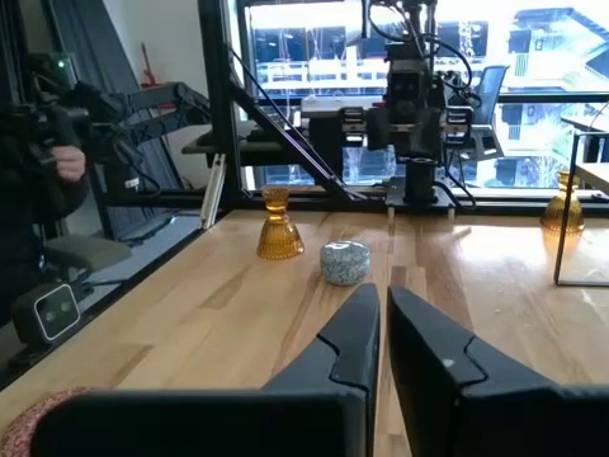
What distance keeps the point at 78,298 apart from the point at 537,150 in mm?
3590

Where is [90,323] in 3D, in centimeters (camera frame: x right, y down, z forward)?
(-22.6, 10.1, 46.3)

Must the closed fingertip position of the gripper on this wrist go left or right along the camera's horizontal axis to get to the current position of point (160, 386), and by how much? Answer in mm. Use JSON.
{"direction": "left", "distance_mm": 142}

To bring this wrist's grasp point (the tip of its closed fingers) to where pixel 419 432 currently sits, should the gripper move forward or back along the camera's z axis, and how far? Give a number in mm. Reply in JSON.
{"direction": "back", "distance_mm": 32}

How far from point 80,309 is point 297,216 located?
0.389 m

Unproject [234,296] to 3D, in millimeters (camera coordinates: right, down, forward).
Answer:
(-81, 80, 495)

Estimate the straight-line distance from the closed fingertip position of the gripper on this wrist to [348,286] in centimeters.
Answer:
39.8

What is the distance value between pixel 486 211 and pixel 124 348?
0.600 meters

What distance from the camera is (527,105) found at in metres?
3.190

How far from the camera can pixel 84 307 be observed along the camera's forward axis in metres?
0.470

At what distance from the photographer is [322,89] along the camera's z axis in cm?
343.9

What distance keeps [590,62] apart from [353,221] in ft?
11.709

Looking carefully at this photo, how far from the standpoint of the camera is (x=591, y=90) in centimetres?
316.4

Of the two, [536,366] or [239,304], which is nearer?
[536,366]

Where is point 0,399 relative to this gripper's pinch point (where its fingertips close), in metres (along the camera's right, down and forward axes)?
(-0.267, 0.119, 0.251)

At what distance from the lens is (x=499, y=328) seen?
396 mm

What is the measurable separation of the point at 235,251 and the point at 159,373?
0.270 m

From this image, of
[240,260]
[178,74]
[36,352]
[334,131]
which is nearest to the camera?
[36,352]

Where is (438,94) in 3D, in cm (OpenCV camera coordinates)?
(18.4, -18.4, 54.6)

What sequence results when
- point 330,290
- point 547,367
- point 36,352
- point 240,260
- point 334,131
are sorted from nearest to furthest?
point 547,367 → point 36,352 → point 330,290 → point 240,260 → point 334,131

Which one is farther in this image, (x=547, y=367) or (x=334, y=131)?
(x=334, y=131)

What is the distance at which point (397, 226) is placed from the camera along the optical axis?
67.9 cm

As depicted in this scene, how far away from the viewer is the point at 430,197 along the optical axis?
73.1 centimetres

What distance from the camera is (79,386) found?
1.209 feet

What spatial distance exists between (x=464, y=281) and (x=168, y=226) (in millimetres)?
509

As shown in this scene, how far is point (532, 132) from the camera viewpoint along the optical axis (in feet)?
10.533

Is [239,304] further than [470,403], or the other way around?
[239,304]
